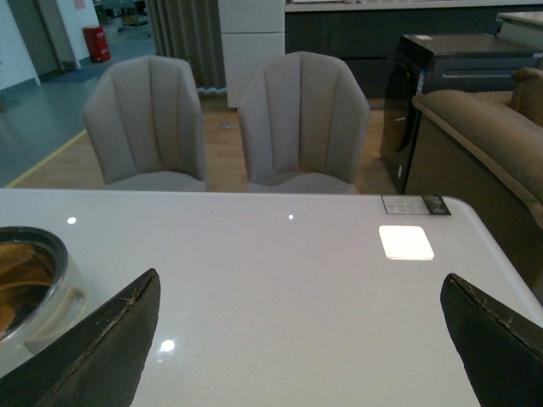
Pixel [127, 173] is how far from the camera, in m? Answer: Roughly 1.446 m from the viewpoint.
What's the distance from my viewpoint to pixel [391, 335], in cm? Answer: Roughly 48.7 cm.
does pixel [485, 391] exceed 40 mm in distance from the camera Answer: Yes.
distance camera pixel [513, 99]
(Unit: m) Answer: Around 1.500 m.
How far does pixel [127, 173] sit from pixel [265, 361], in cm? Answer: They're about 121.0 cm apart.
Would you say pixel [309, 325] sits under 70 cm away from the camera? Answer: Yes.
